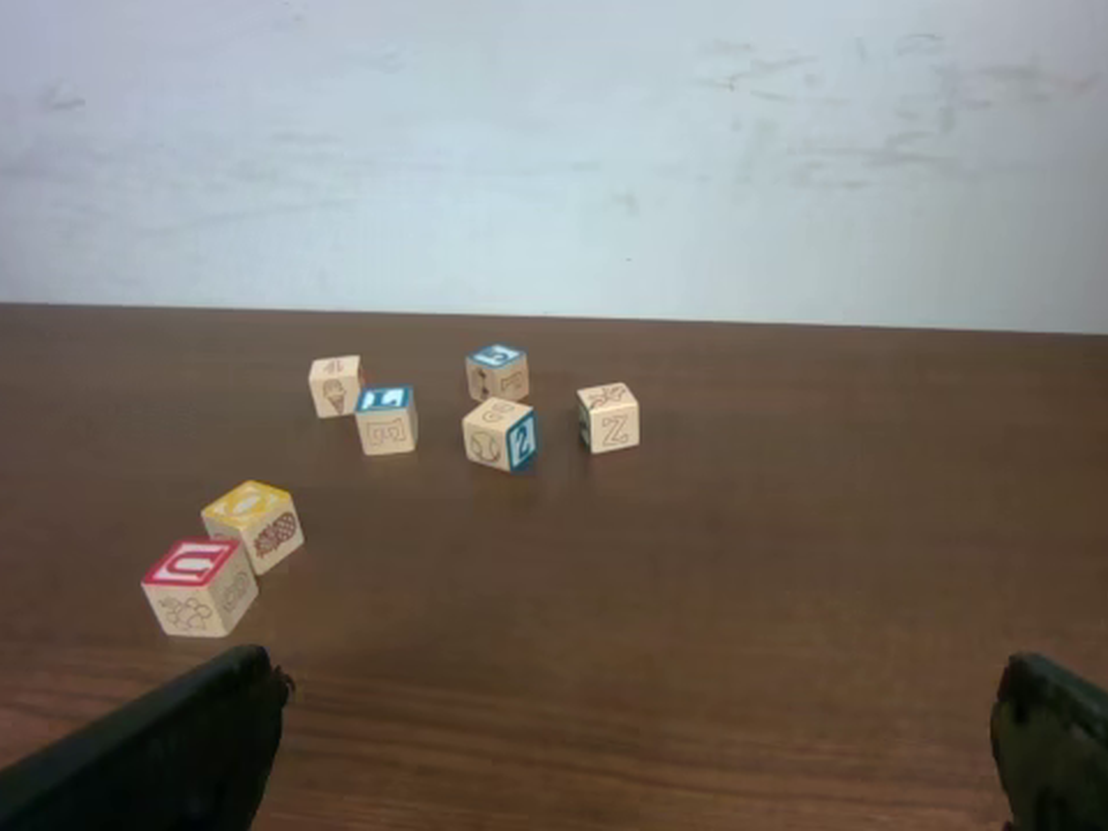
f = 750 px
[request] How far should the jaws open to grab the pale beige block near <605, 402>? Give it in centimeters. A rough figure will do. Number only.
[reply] 3
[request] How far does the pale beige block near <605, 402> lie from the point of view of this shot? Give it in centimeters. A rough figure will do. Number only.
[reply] 44
